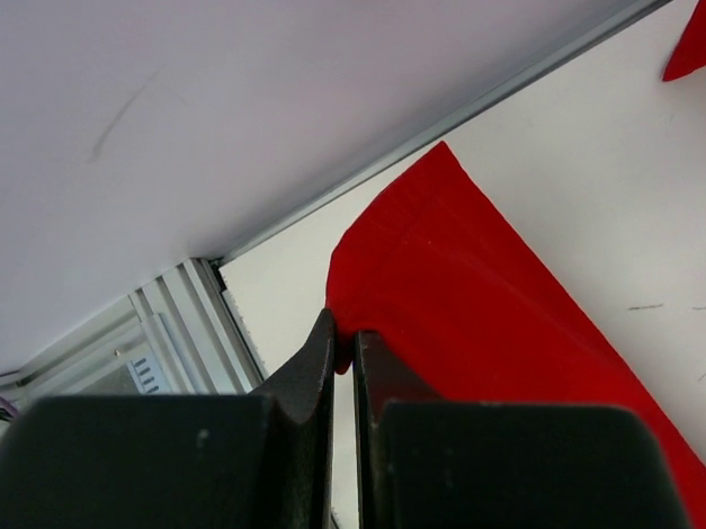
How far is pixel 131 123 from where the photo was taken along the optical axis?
0.722ft

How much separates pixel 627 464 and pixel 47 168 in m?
0.263

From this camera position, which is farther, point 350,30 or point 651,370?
point 651,370

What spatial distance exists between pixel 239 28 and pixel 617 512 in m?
0.216

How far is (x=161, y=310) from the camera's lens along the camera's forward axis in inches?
18.50

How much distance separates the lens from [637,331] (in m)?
0.342

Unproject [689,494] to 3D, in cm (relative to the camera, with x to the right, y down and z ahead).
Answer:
(24.5, 16.7, 31.6)

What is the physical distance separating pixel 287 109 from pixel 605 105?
25.0 cm

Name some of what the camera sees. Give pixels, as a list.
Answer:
- red cloth (488, 301)

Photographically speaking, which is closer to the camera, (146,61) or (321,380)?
(321,380)

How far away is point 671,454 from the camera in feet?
1.057

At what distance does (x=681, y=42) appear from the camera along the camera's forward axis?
1.066 feet

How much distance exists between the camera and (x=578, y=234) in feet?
1.157

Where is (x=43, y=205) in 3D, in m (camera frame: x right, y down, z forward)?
(-0.175, -0.033, 0.248)

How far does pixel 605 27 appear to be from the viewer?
349mm

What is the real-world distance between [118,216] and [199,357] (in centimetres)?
20.1

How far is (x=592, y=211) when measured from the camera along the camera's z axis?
349 mm
